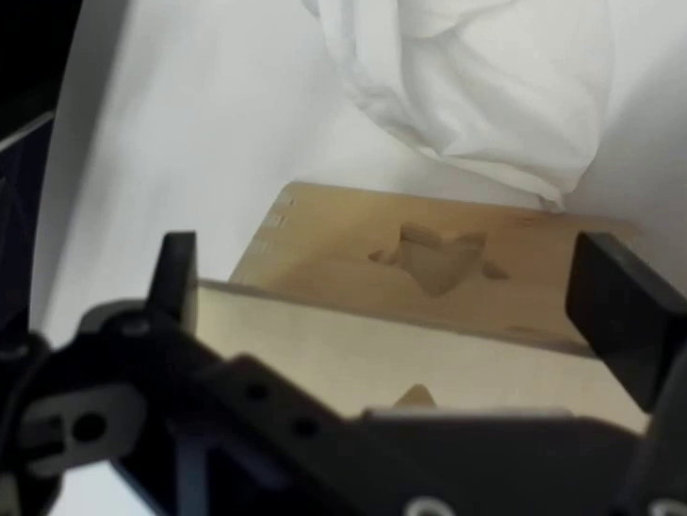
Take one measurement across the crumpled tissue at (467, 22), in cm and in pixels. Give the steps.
Physical size: about 10.0 cm
Endpoints: (318, 22), (609, 22)
Size in the image = 609 - 318 = 291 px
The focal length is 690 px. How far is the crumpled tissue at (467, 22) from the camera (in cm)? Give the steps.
Depth = focal length * physical size / size in the image = 690 * 10.0 / 291 = 23.7 cm
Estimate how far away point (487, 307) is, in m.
0.219
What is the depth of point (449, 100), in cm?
22.8
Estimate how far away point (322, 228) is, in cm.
26.9
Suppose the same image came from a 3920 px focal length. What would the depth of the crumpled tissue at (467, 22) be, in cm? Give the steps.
Depth = focal length * physical size / size in the image = 3920 * 10.0 / 291 = 134.7 cm
